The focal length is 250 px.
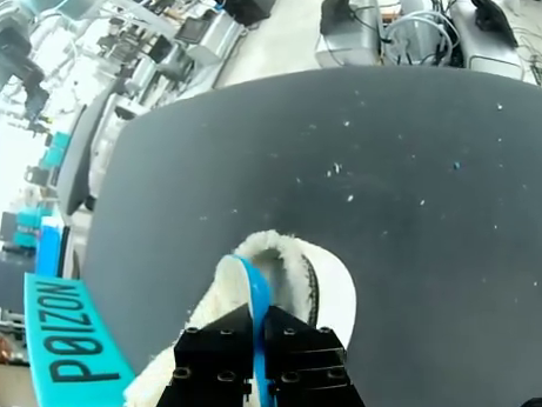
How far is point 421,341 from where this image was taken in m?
0.109

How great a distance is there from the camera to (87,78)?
267.8 cm

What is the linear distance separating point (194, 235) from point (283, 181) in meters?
0.109

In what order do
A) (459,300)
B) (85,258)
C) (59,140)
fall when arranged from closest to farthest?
1. (459,300)
2. (85,258)
3. (59,140)

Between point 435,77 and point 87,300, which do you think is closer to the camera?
point 435,77

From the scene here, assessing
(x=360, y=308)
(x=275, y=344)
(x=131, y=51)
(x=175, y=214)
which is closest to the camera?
(x=275, y=344)

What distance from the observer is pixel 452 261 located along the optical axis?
11.3cm

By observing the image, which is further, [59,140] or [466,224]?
[59,140]

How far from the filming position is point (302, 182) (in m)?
0.185

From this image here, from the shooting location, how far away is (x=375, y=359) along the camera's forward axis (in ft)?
0.394

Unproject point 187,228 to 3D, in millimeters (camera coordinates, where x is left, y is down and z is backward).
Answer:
(87, 26, -248)

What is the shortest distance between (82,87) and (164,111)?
4.070m

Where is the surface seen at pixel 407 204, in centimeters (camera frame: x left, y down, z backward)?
(-8.4, -0.1, -13.8)

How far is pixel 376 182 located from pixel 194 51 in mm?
1878

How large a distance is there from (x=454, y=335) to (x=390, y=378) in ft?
0.152

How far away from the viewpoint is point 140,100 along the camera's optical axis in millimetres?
2532

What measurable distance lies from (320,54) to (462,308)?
0.933 metres

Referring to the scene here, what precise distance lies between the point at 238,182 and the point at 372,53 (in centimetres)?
81.3

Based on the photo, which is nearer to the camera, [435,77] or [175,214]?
[435,77]

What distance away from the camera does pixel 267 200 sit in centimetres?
19.9

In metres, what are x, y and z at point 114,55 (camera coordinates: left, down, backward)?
(2.203, -2.191, -2.587)

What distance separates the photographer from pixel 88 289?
0.411 meters

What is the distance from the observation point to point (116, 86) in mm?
936
